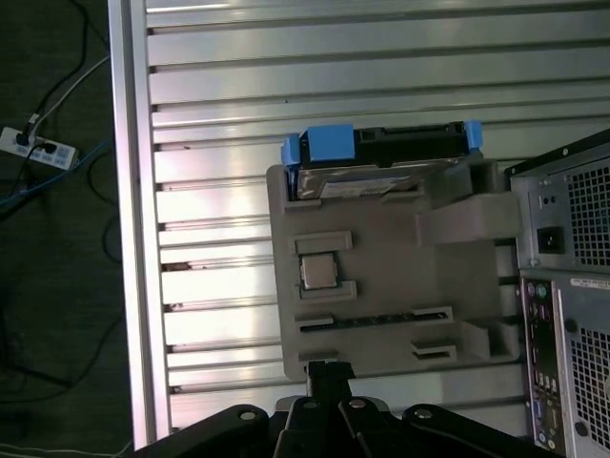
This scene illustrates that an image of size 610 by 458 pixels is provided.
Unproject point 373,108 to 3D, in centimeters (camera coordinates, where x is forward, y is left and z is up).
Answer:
(38.3, -7.1, 12.7)

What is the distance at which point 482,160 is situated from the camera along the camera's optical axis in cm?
33.8

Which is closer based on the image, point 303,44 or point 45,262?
point 303,44

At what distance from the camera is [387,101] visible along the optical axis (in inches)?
15.11

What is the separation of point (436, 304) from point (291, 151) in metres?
0.24

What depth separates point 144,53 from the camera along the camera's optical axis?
37.8 centimetres

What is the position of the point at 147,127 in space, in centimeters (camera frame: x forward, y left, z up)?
(37.5, 15.5, 10.6)

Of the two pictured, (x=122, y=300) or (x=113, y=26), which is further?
(x=122, y=300)

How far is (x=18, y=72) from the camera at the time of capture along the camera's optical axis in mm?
1213

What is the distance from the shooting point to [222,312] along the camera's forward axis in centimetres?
37.0

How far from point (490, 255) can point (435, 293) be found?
68 millimetres

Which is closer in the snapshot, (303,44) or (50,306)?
(303,44)

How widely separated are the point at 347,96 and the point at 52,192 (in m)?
1.17

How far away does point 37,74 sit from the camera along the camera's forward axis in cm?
121.5

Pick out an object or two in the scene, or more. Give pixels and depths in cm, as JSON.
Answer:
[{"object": "disk", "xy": [400, 147], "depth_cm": 22.3}, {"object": "holder", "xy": [382, 285], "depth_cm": 36.6}]

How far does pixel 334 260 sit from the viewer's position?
361 mm

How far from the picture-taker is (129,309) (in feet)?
1.21

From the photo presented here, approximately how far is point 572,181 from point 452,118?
12.6cm
